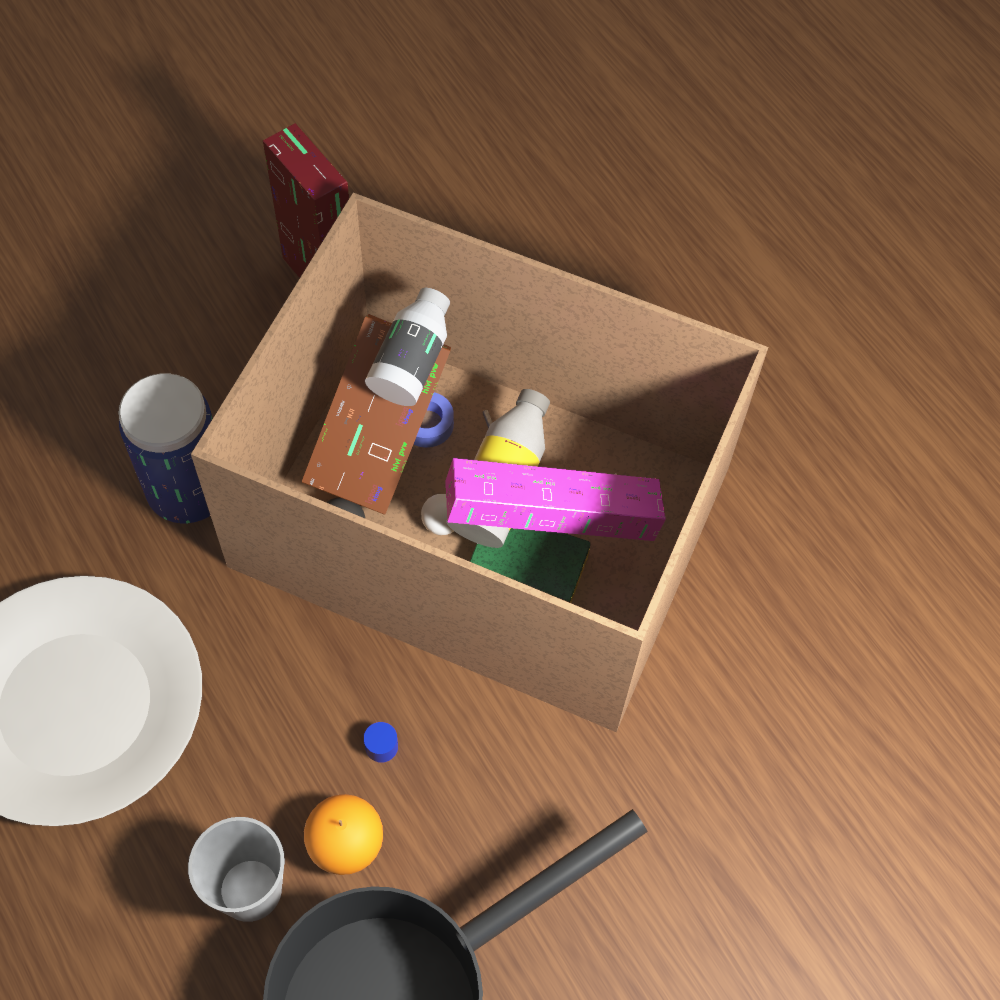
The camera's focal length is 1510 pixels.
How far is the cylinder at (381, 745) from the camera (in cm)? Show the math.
Actual size ≈ 3.4 cm
Edges: (381, 722), (381, 761)
Apparent size = 761 − 722 = 39 px
Distance from the camera = focal length × actual size ÷ apparent size = 1510 × 3.4 ÷ 39 = 131.6 cm
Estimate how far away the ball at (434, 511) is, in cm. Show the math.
Actual size ≈ 3.6 cm
Edges: (431, 497), (439, 534)
Apparent size = √((439 − 431)² + (534 − 497)²) = 38 px
Distance from the camera = focal length × actual size ÷ apparent size = 1510 × 3.6 ÷ 38 = 143.1 cm
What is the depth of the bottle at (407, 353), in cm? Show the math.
Actual size ≈ 10.9 cm
Edges: (386, 399), (437, 291)
Apparent size = √((437 − 386)² + (399 − 291)²) = 119 px
Distance from the camera = focal length × actual size ÷ apparent size = 1510 × 10.9 ÷ 119 = 138.3 cm
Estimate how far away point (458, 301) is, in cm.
143.8
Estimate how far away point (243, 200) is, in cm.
163.9
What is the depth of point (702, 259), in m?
1.618
